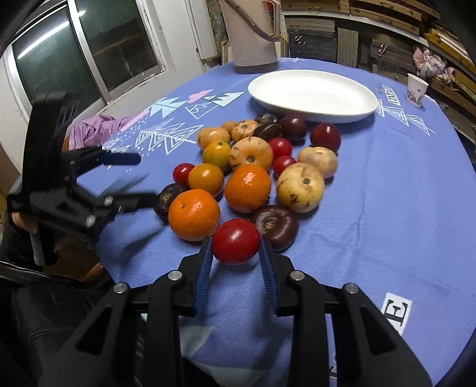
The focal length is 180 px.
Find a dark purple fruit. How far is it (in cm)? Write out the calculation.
Pixel: (268, 131)
Edges: (254, 130), (280, 133)
Apparent size = √((280 - 254)² + (133 - 130)²) = 26 px
Physical size ≈ 3.2 cm
Depth = focal length · physical size / apparent size = 180 · 3.2 / 26 = 22.2 cm
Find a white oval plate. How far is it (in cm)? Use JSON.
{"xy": [318, 96], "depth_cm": 31.3}
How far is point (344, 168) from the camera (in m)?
0.19
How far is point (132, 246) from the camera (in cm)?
17.8
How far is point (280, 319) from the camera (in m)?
0.11
